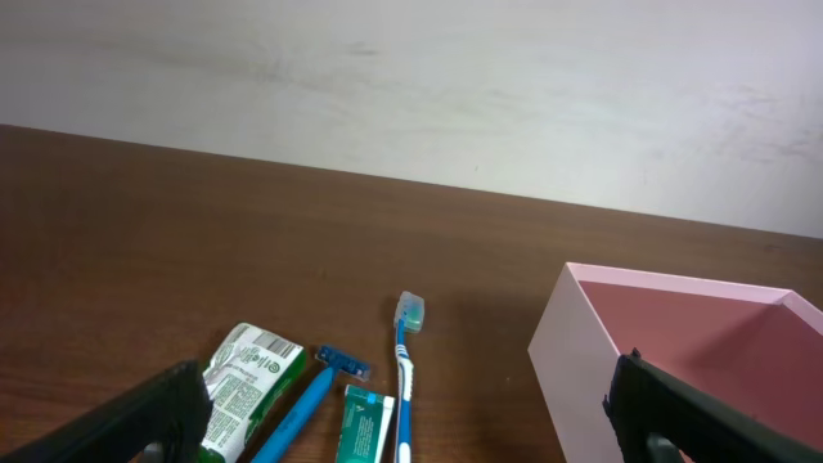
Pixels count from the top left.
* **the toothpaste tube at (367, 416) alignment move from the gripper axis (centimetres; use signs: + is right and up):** (-3, -15)
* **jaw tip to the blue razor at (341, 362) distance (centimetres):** 22
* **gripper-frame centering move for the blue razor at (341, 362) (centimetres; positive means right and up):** (-5, -14)
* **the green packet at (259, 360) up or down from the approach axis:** down
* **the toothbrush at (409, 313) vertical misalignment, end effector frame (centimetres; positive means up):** -14
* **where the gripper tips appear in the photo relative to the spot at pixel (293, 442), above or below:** above
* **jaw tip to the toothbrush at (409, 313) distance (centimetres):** 26
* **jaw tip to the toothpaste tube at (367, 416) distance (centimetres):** 19
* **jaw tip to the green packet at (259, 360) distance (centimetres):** 20
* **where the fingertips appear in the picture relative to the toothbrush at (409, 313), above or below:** below
